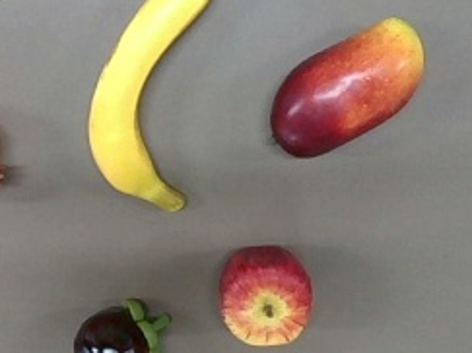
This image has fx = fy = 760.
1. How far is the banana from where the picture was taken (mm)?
roughly 543 millimetres
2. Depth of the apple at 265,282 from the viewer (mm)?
roughly 523 millimetres
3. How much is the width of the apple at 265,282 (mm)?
roughly 64 millimetres
